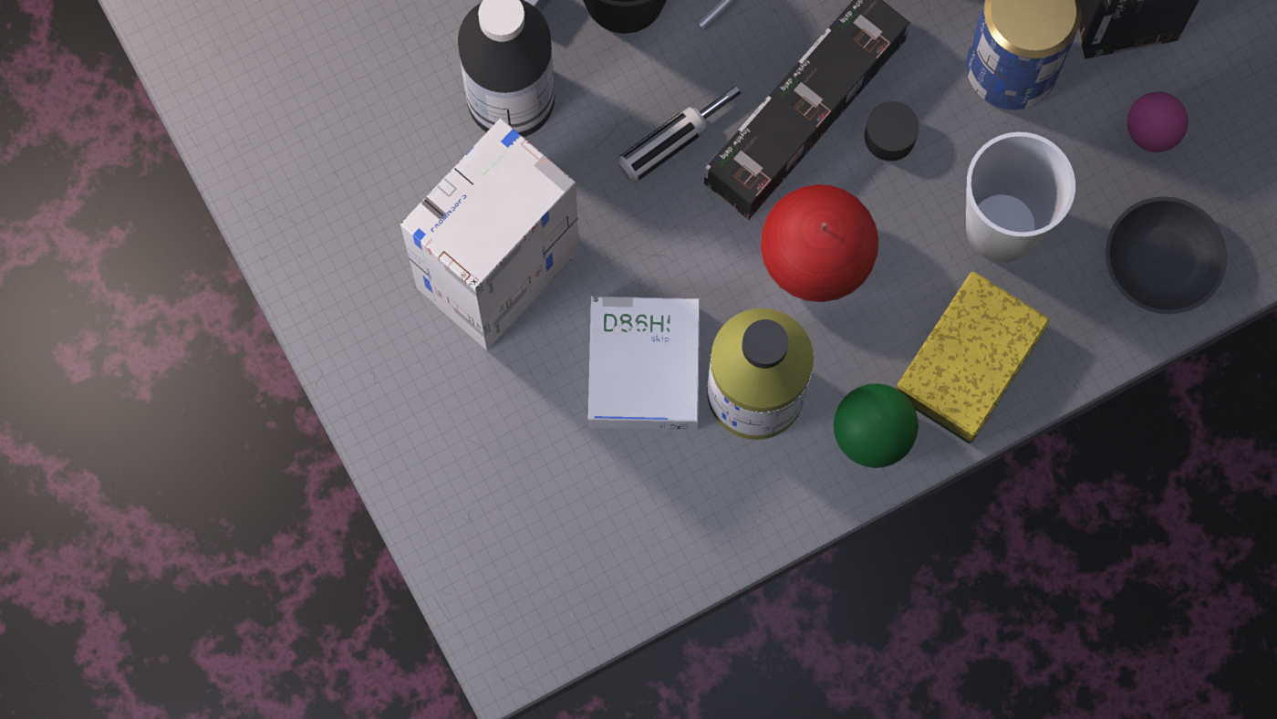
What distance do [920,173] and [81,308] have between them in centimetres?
109.9

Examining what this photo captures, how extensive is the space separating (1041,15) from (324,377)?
55.4cm

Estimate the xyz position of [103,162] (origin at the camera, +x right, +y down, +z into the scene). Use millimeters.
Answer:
(-527, -194, 3014)

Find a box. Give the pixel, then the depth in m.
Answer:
(493, 234), 1.986 m

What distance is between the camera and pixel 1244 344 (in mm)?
2977

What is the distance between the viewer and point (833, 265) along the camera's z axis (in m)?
2.087

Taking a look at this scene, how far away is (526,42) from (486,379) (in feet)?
0.811

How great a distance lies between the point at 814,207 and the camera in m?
2.092

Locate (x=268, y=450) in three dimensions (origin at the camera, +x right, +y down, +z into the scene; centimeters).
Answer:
(-35.7, 8.7, 294.9)

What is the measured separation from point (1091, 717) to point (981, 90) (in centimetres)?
91.4

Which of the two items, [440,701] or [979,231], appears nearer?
[979,231]

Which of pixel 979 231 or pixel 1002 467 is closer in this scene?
pixel 979 231

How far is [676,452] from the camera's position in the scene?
2.127m

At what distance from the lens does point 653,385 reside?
2109mm

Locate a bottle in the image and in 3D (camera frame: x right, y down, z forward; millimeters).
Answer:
(507, 65), at (-88, -197, 2046)

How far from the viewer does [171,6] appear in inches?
86.63

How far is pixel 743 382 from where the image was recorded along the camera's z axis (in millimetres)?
2018

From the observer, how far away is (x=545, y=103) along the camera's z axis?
2.141 meters
